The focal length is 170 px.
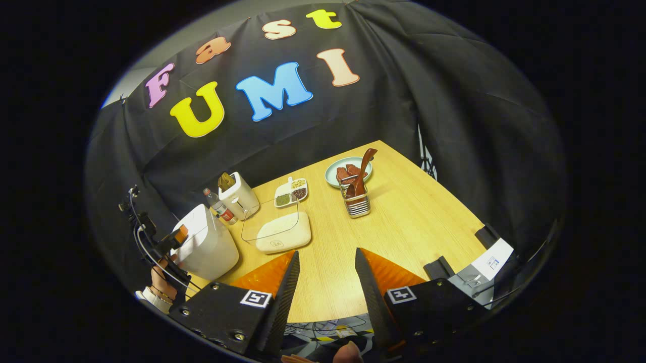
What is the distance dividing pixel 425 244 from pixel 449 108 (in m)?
0.70

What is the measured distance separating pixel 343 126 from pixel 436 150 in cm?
54.7

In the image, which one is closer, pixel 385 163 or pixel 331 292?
pixel 331 292

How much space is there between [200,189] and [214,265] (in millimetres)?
676

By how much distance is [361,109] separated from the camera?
81.5 centimetres

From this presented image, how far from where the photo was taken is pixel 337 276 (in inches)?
13.85

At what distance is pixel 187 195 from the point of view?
0.79 meters

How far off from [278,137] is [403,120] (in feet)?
2.37

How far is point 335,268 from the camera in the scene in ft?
1.22

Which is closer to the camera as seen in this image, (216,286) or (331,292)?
(216,286)

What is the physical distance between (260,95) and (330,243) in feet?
2.73

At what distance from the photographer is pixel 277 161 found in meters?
0.89

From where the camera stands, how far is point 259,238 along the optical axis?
1.336ft

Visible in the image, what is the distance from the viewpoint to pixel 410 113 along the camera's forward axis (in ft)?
2.46

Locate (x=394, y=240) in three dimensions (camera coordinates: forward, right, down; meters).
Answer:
(0.381, 0.188, 0.168)

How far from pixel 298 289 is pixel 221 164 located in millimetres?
826

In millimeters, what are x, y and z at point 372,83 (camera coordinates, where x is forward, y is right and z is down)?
(732, 279, -663)

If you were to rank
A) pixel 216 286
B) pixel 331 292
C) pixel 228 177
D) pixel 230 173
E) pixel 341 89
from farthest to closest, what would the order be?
pixel 230 173, pixel 341 89, pixel 228 177, pixel 331 292, pixel 216 286

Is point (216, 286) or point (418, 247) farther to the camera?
point (418, 247)

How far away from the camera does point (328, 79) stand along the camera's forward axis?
701 millimetres

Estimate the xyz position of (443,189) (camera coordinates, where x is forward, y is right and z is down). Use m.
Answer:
(0.438, 0.399, 0.015)

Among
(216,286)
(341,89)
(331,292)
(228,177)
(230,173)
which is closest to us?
(216,286)

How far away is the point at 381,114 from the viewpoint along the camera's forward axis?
0.83 meters
